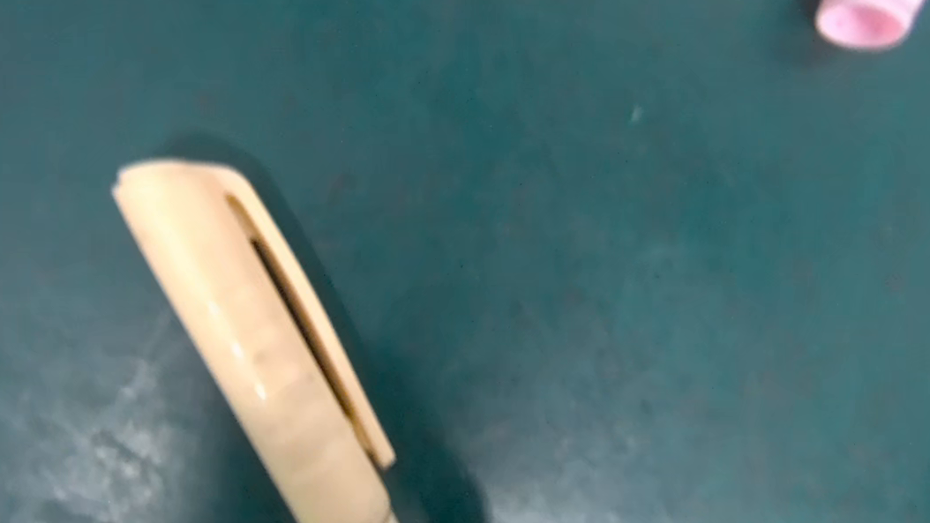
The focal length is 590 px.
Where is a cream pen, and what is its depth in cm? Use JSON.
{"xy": [228, 272], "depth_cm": 8.1}
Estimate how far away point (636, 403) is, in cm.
10.4
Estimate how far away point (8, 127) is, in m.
0.085
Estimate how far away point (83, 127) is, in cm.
8.7
